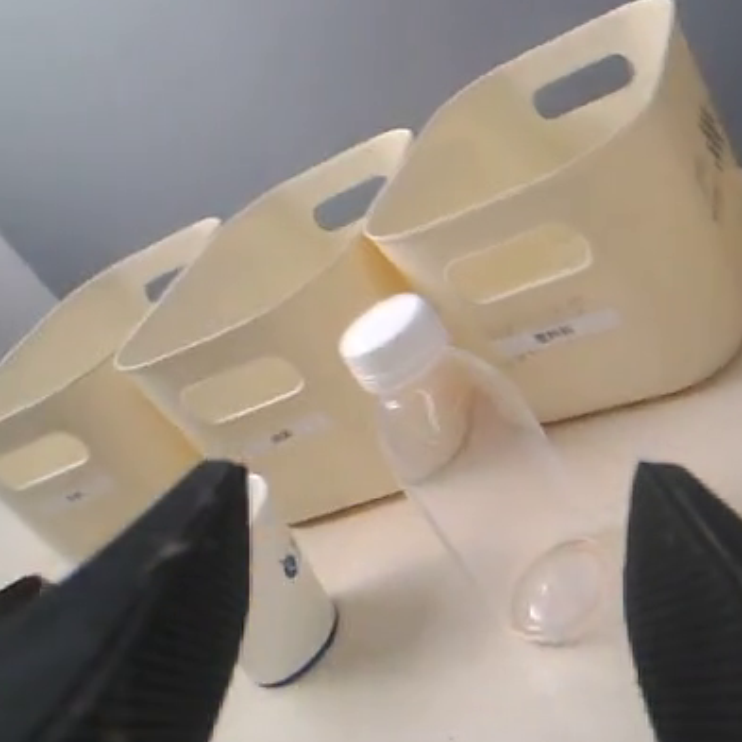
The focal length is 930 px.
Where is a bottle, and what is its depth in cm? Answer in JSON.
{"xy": [469, 448], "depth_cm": 35.9}
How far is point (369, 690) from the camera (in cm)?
42.8
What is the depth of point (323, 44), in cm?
99.5
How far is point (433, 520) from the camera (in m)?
0.372
